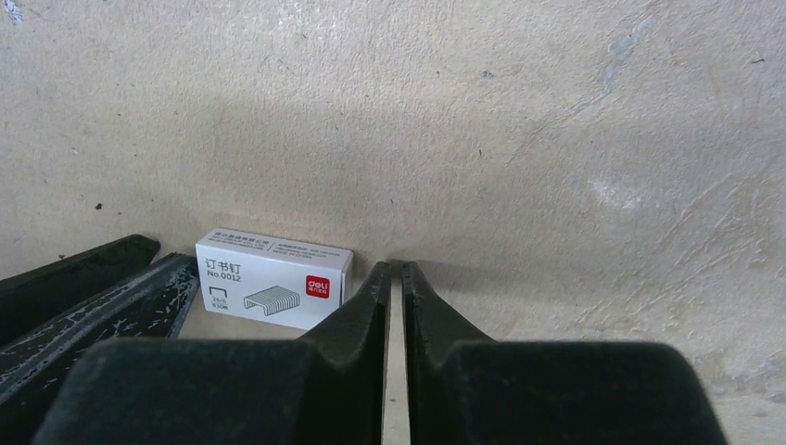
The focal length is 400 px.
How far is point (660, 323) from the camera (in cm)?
14.7
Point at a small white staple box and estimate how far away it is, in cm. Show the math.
Location: (276, 280)
Opposite edges: (263, 321), (278, 238)
Apparent size = sqrt((278 - 263)^2 + (321 - 238)^2) = 84 px
Real size ≈ 3.2 cm
Distance = focal length * real size / apparent size = 400 * 3.2 / 84 = 15.2 cm
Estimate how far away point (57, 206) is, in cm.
16.2
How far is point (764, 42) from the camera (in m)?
0.103
